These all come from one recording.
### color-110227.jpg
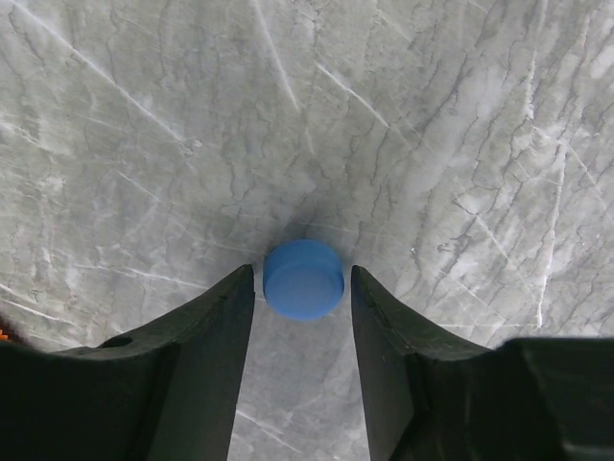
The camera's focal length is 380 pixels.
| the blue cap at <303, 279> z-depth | 13.7 cm |
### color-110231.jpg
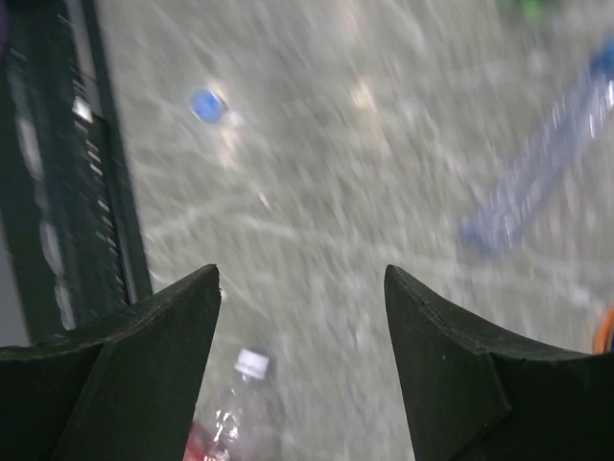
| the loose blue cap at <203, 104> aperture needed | 3.6 cm |
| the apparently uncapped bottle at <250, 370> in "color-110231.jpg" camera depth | 39.8 cm |
